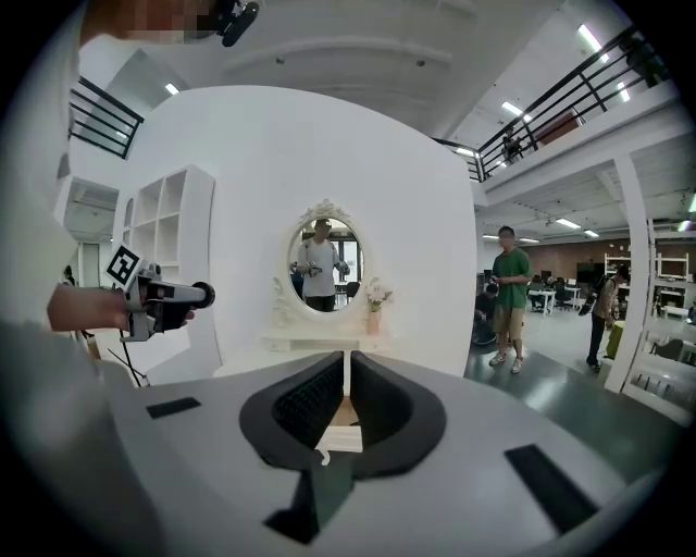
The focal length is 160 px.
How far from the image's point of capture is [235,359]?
687 millimetres

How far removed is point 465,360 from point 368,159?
62.47 inches

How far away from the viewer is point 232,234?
3.075 ft

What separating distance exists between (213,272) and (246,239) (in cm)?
35.7

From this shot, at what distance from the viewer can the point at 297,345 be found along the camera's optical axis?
84.4cm

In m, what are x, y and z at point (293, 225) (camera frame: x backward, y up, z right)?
(-0.911, 0.288, -0.330)

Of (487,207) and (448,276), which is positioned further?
(487,207)

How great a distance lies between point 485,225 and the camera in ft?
11.919

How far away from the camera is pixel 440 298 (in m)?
0.967

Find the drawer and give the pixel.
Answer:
[342,435]

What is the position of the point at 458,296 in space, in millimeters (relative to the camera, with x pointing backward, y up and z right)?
(-976, -143, 726)

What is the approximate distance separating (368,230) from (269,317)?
804mm

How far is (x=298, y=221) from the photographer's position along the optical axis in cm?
90.2

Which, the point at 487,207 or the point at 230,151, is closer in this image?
the point at 230,151

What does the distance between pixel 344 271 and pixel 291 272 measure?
312mm

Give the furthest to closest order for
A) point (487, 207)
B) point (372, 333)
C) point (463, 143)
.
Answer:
point (463, 143) → point (487, 207) → point (372, 333)

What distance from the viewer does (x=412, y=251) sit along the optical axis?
0.937 m

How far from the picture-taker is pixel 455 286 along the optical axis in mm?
970
